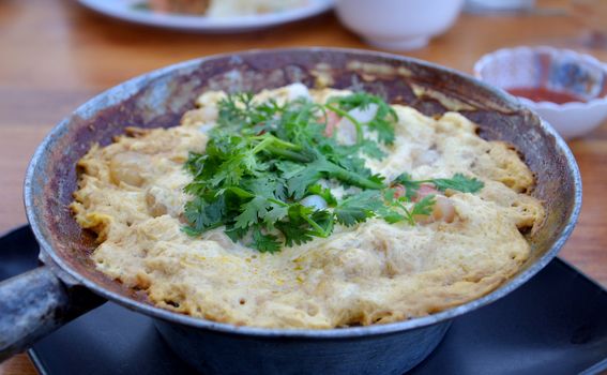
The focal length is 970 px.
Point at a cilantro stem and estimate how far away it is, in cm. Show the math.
Position in the image: (352, 177)
Opposite edges: (328, 168), (381, 189)
Size in the image = √((381 - 328)² + (189 - 168)²) = 57 px
True size ≈ 2.2 cm
Depth = focal length · true size / size in the image = 970 · 2.2 / 57 = 37.4 cm
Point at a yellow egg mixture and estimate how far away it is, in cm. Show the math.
Position in the image: (319, 265)
Opposite edges: (75, 216), (541, 223)
Size in the image = √((541 - 75)² + (223 - 216)²) = 466 px
True size ≈ 16.5 cm
Depth = focal length · true size / size in the image = 970 · 16.5 / 466 = 34.3 cm
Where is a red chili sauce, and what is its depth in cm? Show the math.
Position in the image: (544, 94)
Opposite edges: (506, 90), (582, 100)
Size in the image = √((582 - 506)² + (100 - 90)²) = 77 px
True size ≈ 4.1 cm
Depth = focal length · true size / size in the image = 970 · 4.1 / 77 = 51.6 cm
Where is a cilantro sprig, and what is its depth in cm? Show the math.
Position in the image: (294, 171)
Opposite edges: (192, 176), (481, 182)
Size in the image = √((481 - 192)² + (182 - 176)²) = 289 px
True size ≈ 10.9 cm
Depth = focal length · true size / size in the image = 970 · 10.9 / 289 = 36.6 cm
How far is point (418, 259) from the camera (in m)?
0.340
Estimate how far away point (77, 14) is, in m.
0.696
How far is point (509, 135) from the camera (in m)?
0.404
